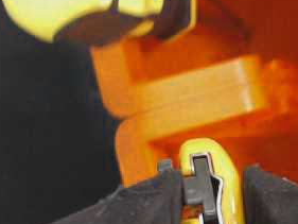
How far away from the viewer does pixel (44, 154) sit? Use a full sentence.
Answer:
Pixel (44, 154) is at a depth of 0.421 m.
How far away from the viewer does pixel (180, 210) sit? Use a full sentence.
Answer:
Pixel (180, 210) is at a depth of 0.142 m.
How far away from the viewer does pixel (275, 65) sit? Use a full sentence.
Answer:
Pixel (275, 65) is at a depth of 0.261 m.
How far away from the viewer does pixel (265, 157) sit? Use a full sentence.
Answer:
Pixel (265, 157) is at a depth of 0.369 m.
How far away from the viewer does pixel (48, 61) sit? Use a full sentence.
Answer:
Pixel (48, 61) is at a depth of 0.446 m.
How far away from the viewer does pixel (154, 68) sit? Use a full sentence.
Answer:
Pixel (154, 68) is at a depth of 0.294 m.
